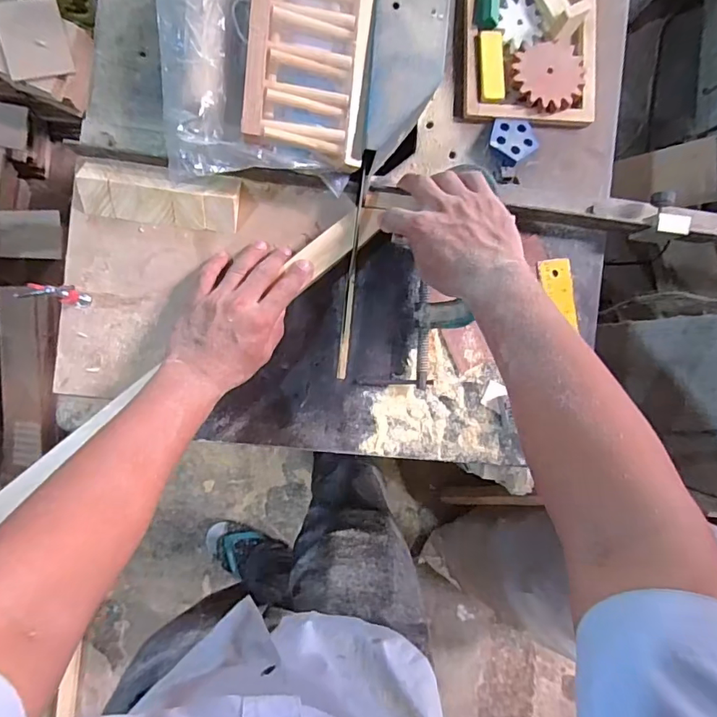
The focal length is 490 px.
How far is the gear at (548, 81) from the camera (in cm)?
57.0
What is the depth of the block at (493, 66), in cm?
56.3
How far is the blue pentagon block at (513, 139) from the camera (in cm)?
57.3
